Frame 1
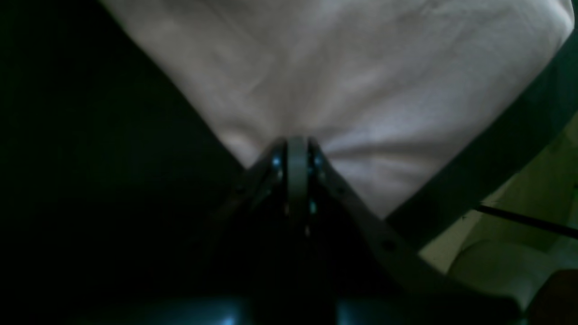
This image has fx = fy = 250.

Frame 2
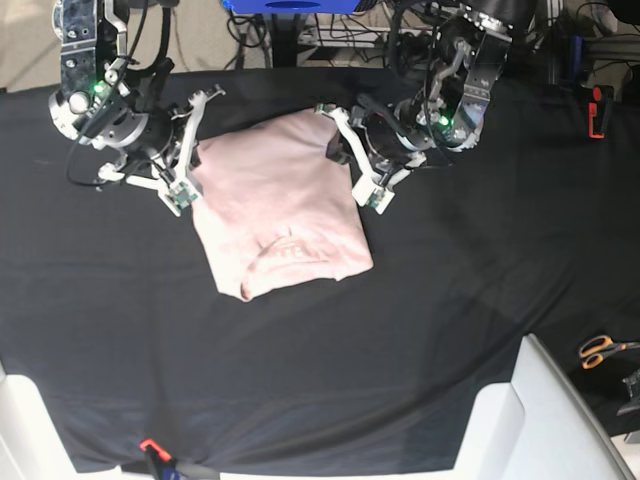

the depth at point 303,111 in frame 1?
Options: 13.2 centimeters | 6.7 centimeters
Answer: 13.2 centimeters
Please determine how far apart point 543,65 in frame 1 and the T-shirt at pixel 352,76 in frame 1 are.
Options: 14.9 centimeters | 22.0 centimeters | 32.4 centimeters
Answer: 14.9 centimeters
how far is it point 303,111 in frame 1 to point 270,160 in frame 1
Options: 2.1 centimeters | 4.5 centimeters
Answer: 4.5 centimeters
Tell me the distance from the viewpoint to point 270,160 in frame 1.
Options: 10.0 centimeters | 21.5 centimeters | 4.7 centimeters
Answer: 10.0 centimeters
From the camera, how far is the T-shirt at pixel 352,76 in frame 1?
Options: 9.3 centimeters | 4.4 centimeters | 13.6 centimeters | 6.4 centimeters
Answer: 13.6 centimeters
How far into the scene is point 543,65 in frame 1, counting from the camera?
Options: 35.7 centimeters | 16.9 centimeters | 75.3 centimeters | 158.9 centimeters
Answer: 16.9 centimeters
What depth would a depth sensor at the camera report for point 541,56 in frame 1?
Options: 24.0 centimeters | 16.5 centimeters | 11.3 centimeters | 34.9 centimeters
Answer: 16.5 centimeters
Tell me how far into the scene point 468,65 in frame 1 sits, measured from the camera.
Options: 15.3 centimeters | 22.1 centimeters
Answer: 15.3 centimeters
